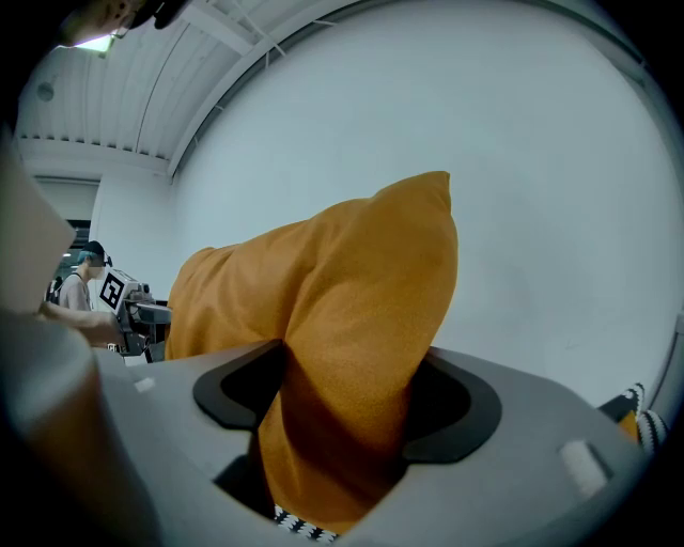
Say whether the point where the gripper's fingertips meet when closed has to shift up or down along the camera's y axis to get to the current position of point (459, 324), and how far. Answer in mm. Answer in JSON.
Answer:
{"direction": "down", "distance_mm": 57}

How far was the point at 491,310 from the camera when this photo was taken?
25.6 cm

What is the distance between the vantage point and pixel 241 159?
608 mm

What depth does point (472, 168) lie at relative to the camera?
0.830 ft

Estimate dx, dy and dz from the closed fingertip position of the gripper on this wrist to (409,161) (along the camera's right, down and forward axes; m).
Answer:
(0.157, -0.299, 0.200)

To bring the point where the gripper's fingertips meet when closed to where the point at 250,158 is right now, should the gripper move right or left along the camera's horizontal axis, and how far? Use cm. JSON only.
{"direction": "left", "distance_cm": 40.0}

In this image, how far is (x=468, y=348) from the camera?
0.28m

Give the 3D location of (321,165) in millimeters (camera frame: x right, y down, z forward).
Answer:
(-62, -301, 407)

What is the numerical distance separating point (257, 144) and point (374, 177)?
0.60 m

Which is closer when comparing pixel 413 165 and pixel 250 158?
pixel 413 165

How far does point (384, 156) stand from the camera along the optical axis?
331mm

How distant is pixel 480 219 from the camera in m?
0.26

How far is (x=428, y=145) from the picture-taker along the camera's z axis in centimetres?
28.6

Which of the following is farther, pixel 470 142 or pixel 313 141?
pixel 313 141

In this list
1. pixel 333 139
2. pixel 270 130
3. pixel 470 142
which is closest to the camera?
pixel 470 142

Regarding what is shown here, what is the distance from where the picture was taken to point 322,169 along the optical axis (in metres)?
0.41

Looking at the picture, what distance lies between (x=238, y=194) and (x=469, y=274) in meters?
0.83

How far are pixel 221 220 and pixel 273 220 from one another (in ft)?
1.29

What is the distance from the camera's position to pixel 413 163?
0.30m

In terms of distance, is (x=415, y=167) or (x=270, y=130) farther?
(x=270, y=130)

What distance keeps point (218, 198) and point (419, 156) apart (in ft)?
2.97

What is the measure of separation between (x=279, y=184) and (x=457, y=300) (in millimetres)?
594

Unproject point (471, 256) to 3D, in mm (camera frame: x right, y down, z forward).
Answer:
(258, -29, 274)

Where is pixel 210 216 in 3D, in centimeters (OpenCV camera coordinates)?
(-72.8, -30.2, 71.5)

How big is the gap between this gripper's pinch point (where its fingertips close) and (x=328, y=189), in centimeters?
39.9

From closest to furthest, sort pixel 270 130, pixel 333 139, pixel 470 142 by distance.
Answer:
pixel 470 142
pixel 333 139
pixel 270 130

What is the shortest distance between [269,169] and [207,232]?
0.54 meters
